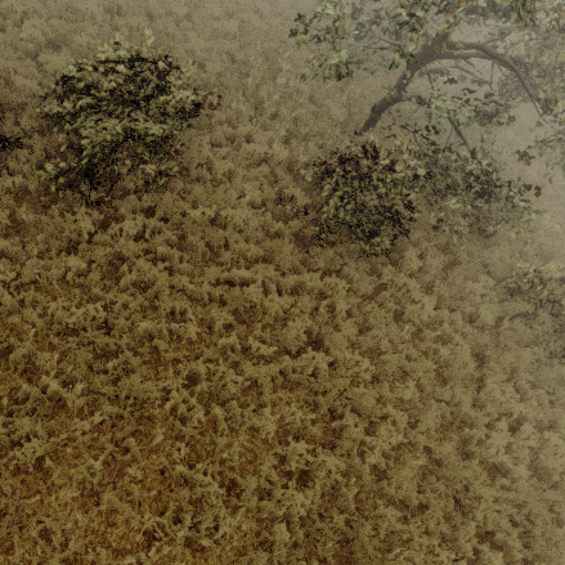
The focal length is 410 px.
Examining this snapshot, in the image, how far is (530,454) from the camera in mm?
8747

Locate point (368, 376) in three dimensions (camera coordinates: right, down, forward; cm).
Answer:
(158, 171, 787)

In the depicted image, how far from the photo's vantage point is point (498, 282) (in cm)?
1128

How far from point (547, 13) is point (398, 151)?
13.9 ft

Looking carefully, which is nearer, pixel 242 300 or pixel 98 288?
pixel 98 288

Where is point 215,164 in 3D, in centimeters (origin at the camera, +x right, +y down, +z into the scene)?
(-165, -293, 986)

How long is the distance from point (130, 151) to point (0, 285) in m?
4.13

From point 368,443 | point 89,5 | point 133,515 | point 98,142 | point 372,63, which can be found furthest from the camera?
point 372,63

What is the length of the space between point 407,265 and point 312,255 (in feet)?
8.64

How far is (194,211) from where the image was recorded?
819 cm

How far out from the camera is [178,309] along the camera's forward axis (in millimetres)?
7290

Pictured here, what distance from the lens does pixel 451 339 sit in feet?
31.7

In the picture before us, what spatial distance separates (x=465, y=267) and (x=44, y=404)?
970 centimetres

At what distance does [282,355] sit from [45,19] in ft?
36.1

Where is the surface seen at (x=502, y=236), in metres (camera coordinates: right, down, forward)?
(6.52, -1.42, 12.49)

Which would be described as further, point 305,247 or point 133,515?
point 305,247

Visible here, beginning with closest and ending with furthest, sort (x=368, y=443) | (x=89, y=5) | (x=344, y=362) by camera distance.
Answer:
1. (x=368, y=443)
2. (x=344, y=362)
3. (x=89, y=5)

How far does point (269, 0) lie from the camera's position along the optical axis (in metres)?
15.5

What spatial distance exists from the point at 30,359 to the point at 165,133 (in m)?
4.46

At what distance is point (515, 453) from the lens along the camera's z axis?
27.4ft

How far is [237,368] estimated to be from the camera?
24.3 ft

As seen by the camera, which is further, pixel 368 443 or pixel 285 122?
pixel 285 122

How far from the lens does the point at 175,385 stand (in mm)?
6551
